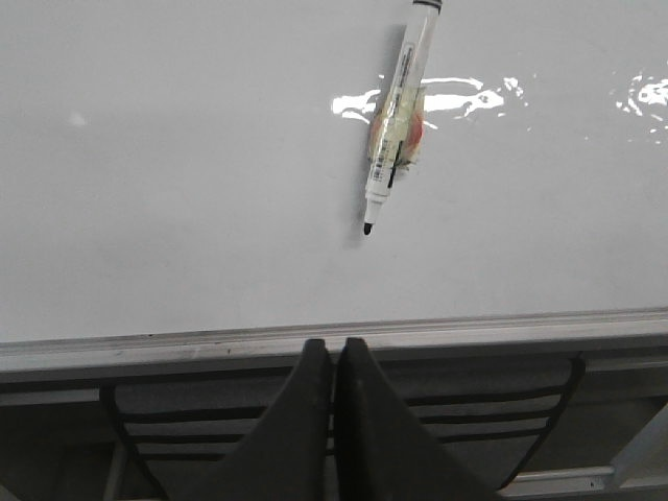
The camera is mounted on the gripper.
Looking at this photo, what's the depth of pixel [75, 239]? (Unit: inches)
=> 12.1 inches
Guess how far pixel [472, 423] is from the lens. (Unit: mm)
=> 480 millimetres
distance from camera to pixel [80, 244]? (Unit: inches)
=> 12.1 inches
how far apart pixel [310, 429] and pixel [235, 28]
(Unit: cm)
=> 25.8 centimetres
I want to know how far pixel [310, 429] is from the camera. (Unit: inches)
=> 3.1 inches
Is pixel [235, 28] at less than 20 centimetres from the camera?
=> Nope
